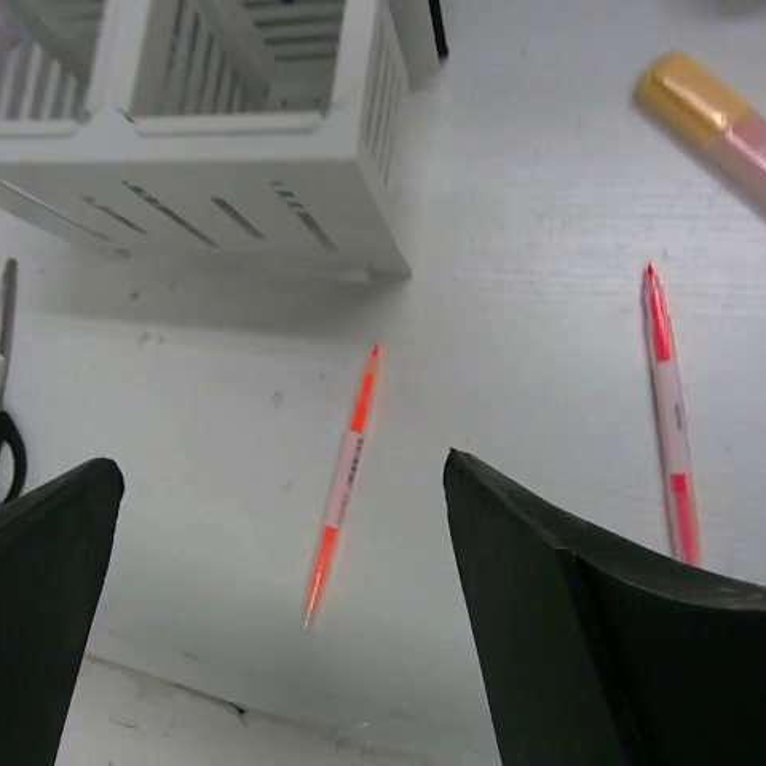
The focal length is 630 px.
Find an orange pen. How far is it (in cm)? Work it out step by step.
Position in the image: (340, 490)
Endpoints: (306, 629), (377, 344)
Size in the image = sqrt((377 - 306)**2 + (629 - 344)**2) = 294 px
Actual size ~ 14.7 cm
Depth = focal length * actual size / size in the image = 630 * 14.7 / 294 = 31.5 cm
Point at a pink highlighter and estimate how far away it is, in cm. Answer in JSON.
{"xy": [677, 88], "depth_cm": 27.3}
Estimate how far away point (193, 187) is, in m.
0.234
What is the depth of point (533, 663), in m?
0.092
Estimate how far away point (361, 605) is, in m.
0.308
